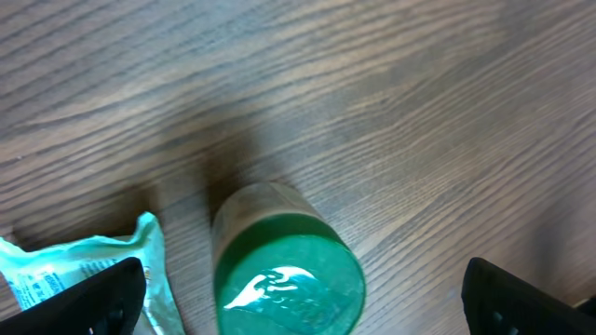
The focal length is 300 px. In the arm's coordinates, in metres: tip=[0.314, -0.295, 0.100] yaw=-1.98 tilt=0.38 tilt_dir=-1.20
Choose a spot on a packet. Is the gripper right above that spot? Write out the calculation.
Packet: pixel (42, 271)
Where the gripper would land: (281, 245)
Error right in the picture ≈ -0.108 m
Error up in the picture ≈ -0.029 m
Picture right, in the arm's axes = (cos(yaw), sin(yaw)) = (cos(-1.98), sin(-1.98)) = (-0.398, -0.917)
Picture up, in the arm's axes = (-sin(yaw), cos(yaw)) = (0.917, -0.398)
Move = error right × picture right + error up × picture up = -0.108 × (-0.398, -0.917) + (-0.029) × (0.917, -0.398) = (0.016, 0.111) m
New position = tip + move = (0.314, -0.295) + (0.016, 0.111) = (0.330, -0.184) m
Length of the move = √(0.016² + 0.111²) = 0.112 m
Lined up (within 0.02 m)? 0.112 ≥ 0.02, so no
